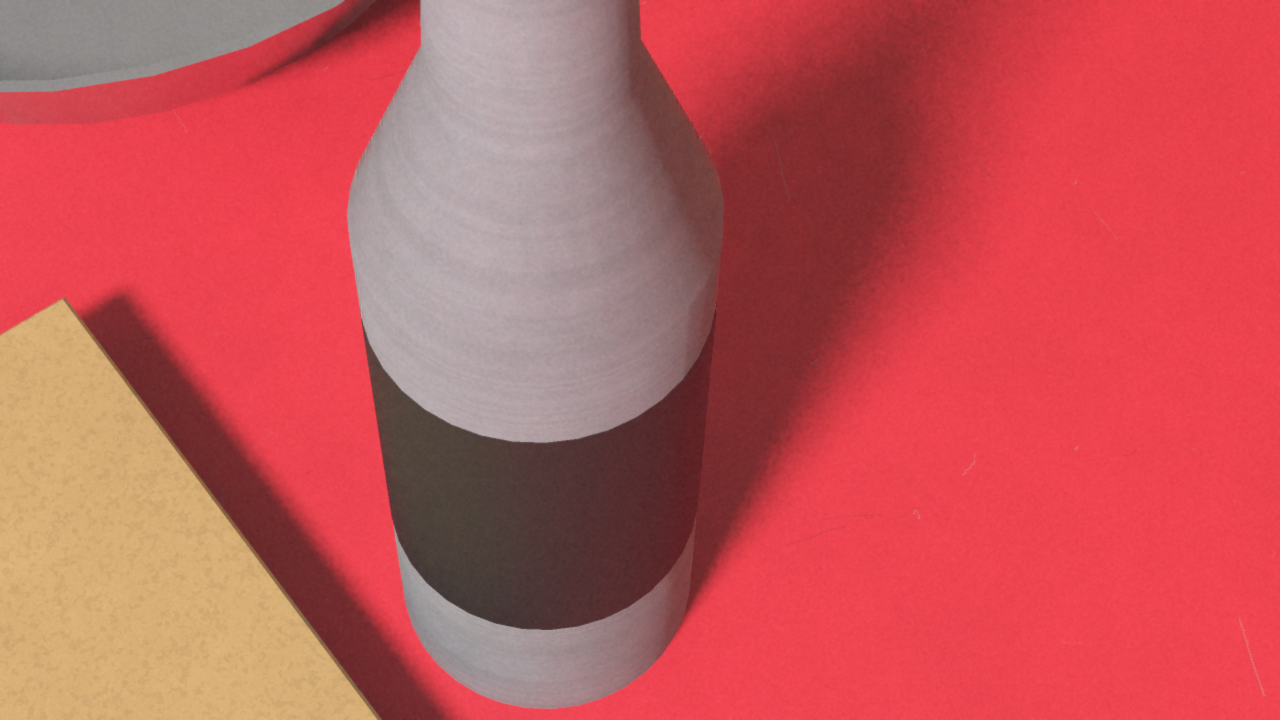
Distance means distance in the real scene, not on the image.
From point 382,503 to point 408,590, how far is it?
3.6 cm

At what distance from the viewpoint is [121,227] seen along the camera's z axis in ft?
1.782

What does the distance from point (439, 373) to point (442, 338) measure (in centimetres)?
1.0

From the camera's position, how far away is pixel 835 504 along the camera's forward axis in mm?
512

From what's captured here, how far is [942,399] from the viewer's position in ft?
1.724

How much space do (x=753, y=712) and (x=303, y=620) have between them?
0.304 ft

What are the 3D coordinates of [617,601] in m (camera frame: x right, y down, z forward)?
(-0.004, 0.045, 0.451)

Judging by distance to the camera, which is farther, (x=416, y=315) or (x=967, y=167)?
(x=967, y=167)

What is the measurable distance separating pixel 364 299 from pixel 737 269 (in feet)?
0.563

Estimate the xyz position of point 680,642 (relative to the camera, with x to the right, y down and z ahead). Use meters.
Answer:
(0.008, 0.058, 0.495)

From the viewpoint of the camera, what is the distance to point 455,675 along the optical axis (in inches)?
19.21

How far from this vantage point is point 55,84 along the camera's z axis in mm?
507

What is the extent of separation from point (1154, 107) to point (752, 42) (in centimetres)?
9.6

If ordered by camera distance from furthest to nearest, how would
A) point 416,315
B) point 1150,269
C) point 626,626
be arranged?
point 1150,269
point 626,626
point 416,315

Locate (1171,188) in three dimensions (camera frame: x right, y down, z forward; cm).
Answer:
(12.3, -4.0, 55.5)

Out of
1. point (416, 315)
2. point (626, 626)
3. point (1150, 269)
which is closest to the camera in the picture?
point (416, 315)

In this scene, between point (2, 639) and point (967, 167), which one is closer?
point (2, 639)

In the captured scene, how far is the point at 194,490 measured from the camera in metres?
0.486

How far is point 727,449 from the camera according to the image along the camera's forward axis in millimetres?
518

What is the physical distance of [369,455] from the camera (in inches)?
20.30

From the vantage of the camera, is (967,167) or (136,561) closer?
(136,561)

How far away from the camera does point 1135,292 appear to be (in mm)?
540

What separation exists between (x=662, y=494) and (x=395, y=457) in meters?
0.047
